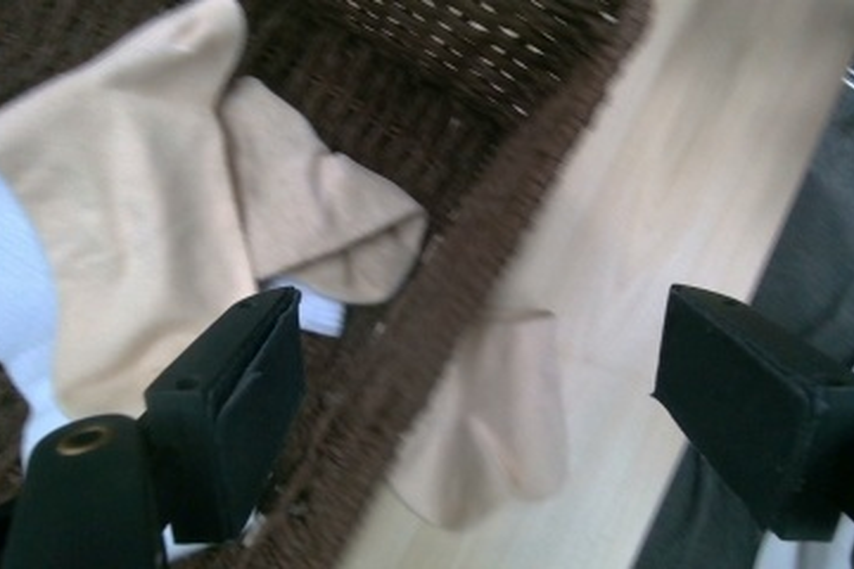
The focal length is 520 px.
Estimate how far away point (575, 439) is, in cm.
25.9
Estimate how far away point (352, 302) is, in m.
0.225
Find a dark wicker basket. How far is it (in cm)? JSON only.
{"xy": [444, 88], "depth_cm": 24.9}
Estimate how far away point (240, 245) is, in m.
0.213
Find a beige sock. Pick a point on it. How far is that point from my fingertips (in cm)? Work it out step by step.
Where the fingertips would meet: pixel (476, 319), depth ≈ 11.4 cm
Beige sock: pixel (482, 456), depth ≈ 24.9 cm
Ahead = object depth - fingertip depth = 24.9 - 11.4 = 13.5 cm
Right of the fingertips ≈ 1.5 cm
Down from the fingertips ≈ 7.6 cm
Total distance = sqrt(ahead^2 + right^2 + down^2) = sqrt(13.5^2 + 1.5^2 + 7.6^2) = 15.6 cm
